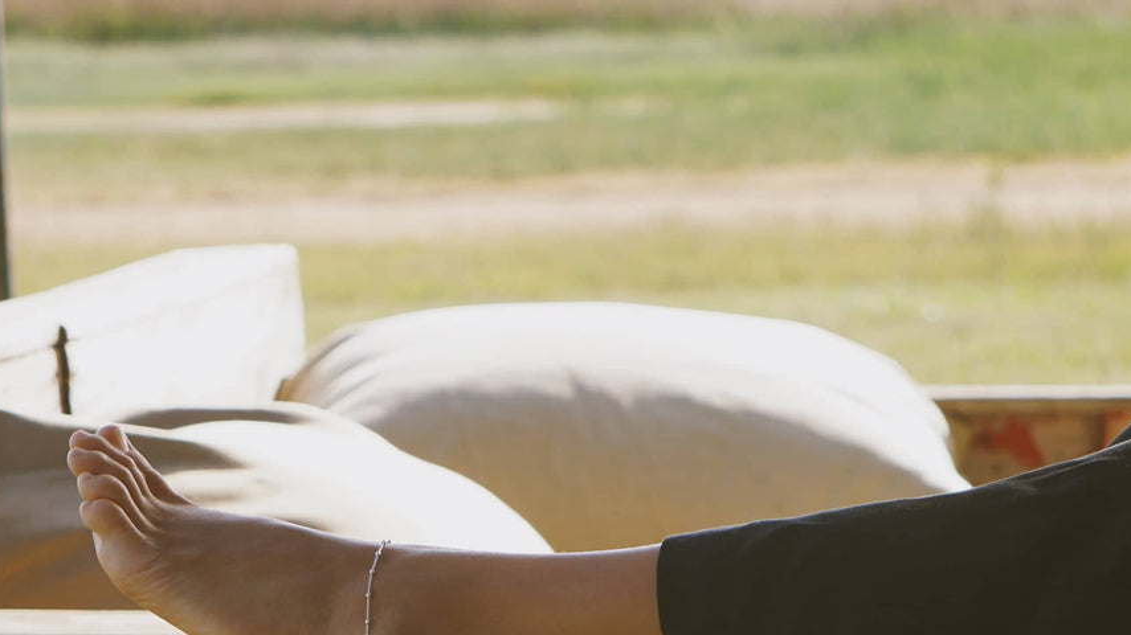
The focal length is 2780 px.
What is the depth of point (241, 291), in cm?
239.8
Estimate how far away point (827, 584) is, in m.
1.260
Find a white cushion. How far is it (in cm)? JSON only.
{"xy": [639, 416], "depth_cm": 209.0}
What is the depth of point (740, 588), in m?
1.268
